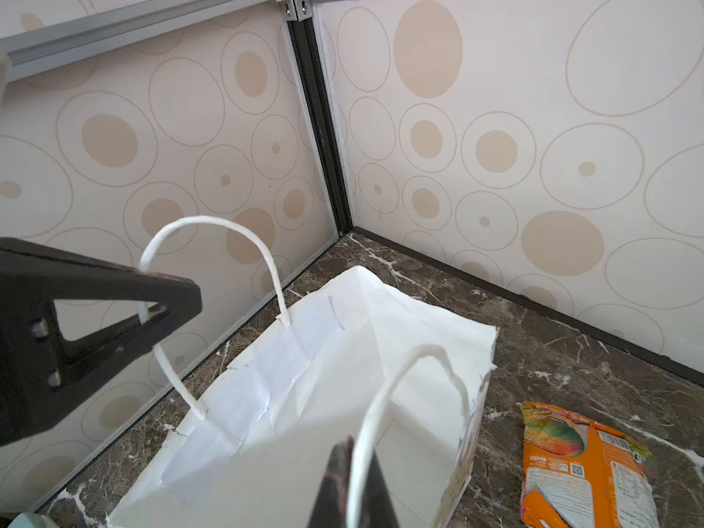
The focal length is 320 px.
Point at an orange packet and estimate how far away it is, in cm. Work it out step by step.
Pixel: (586, 503)
Opposite edges: (523, 482), (647, 482)
Size in the image = 647 - 523 = 124 px
Real size ≈ 12.1 cm
Distance from the camera = focal length * real size / size in the image = 320 * 12.1 / 124 = 31.2 cm
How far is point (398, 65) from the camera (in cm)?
46.3
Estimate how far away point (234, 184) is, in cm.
54.2
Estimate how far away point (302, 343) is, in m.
0.242
